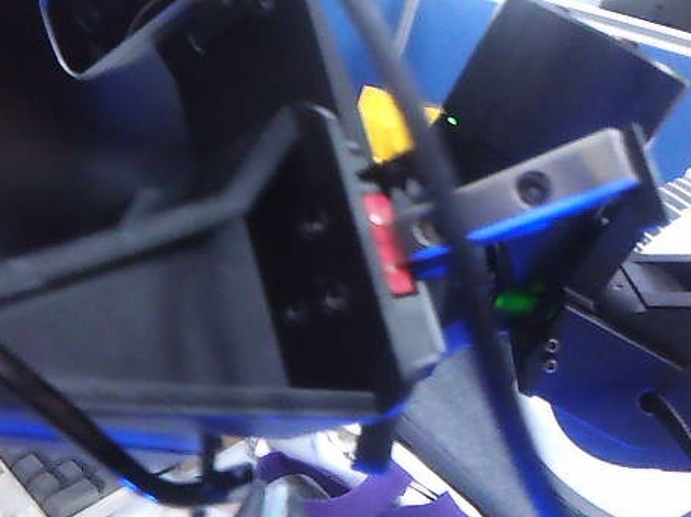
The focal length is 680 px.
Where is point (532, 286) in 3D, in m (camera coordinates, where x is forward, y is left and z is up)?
(0.196, -0.053, -0.008)

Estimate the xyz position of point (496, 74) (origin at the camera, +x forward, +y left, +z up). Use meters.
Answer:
(0.194, -0.043, 0.052)

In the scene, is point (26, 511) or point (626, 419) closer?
point (626, 419)

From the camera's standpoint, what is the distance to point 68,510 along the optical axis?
487mm

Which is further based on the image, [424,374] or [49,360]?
[424,374]

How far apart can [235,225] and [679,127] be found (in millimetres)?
665

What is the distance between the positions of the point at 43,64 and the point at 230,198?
0.907 feet

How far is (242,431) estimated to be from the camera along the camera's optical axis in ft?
0.419

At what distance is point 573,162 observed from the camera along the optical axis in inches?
5.21

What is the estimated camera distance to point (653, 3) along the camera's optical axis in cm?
87.8

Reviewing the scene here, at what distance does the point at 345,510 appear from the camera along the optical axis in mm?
506

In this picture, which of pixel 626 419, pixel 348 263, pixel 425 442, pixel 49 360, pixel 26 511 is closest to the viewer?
pixel 49 360

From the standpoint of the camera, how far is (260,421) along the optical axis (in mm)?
122

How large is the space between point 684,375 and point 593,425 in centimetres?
2.9

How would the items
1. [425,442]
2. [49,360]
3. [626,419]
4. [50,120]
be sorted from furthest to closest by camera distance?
[425,442], [50,120], [626,419], [49,360]

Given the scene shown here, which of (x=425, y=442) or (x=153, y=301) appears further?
(x=425, y=442)

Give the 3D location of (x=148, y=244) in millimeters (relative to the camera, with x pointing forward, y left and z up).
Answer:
(119, 34, 3)

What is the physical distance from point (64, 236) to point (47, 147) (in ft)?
0.207

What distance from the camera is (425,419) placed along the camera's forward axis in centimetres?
61.1

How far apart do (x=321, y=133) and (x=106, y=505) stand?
46.2cm

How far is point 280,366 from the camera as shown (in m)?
0.133

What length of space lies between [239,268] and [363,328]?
2.8 centimetres

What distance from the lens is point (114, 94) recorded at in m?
0.397
